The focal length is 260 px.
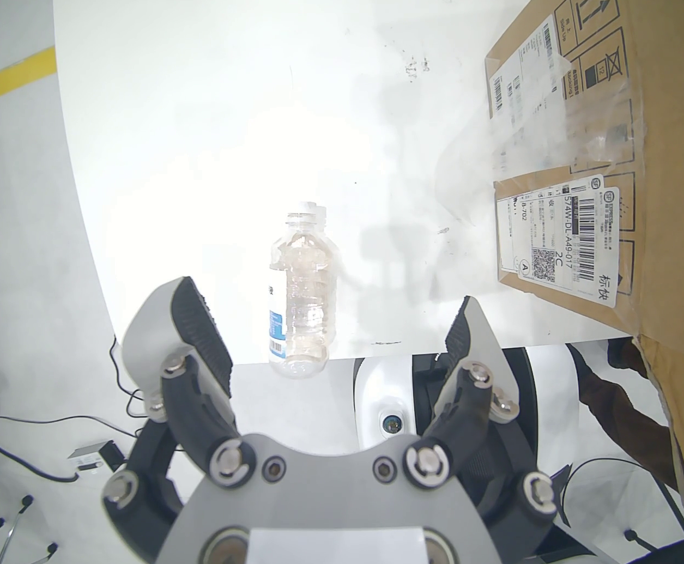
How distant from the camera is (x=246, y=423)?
1051 mm

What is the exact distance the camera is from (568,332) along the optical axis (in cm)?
30.9

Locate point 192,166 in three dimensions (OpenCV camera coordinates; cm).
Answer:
(-17.1, -13.2, 28.8)

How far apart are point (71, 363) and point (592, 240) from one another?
5.503 feet

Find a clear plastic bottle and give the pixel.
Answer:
(300, 290)

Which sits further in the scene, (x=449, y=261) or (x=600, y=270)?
(x=449, y=261)

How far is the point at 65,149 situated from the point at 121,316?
1132 mm

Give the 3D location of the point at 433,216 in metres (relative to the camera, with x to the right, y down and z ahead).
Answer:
(0.101, -0.072, 0.290)

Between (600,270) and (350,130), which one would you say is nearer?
(600,270)

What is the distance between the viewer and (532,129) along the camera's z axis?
0.225 m

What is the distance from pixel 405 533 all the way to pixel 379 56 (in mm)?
353

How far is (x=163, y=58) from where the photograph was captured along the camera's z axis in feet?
0.876

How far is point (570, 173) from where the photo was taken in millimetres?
185

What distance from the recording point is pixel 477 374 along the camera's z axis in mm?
88

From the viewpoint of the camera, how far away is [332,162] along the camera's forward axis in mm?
283

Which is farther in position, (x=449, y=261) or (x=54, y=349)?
(x=54, y=349)

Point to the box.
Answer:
(619, 132)

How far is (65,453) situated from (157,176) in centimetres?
174.5

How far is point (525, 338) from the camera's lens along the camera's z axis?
1.023 ft
